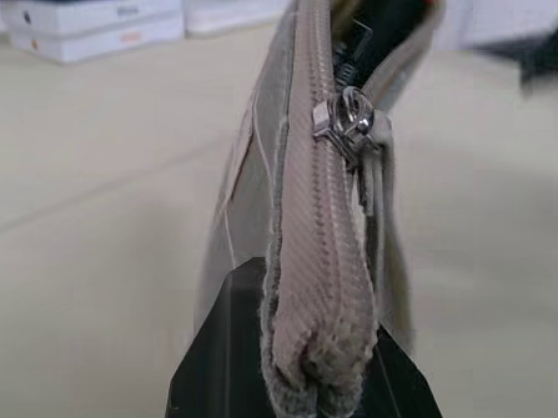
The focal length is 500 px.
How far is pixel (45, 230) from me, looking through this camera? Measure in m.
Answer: About 0.244 m
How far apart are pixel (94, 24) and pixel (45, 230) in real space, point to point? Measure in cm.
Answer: About 31.4 cm
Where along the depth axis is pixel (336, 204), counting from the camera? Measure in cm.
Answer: About 6.8 cm
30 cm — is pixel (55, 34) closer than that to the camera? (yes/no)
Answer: No
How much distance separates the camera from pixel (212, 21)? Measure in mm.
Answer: About 609 mm
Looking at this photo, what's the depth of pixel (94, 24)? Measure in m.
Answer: About 0.482 m
